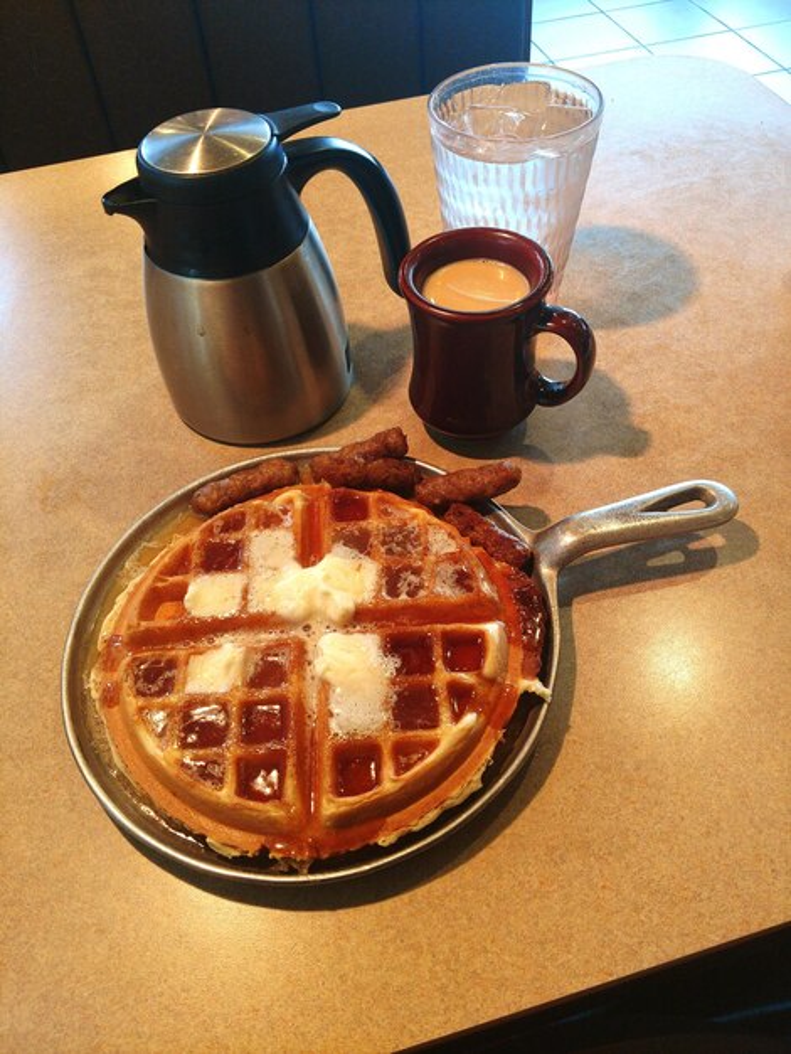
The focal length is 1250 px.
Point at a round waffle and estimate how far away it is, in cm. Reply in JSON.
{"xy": [313, 672], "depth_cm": 56.1}
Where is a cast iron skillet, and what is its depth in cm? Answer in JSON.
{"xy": [512, 746], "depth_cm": 55.1}
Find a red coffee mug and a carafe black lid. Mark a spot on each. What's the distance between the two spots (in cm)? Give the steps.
Red coffee mug: at (487, 344), depth ≈ 63.1 cm
Carafe black lid: at (209, 155), depth ≈ 59.3 cm
Gap in the image plane ≈ 15.8 cm
Depth gap = 63.1 - 59.3 = 3.8 cm
Total distance = √(gap in the image plane² + depth gap²) = √(15.8² + 3.8²) = 16.3 cm
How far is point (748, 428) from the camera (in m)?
0.694
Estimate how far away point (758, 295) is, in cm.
77.1
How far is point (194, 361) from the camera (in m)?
0.661
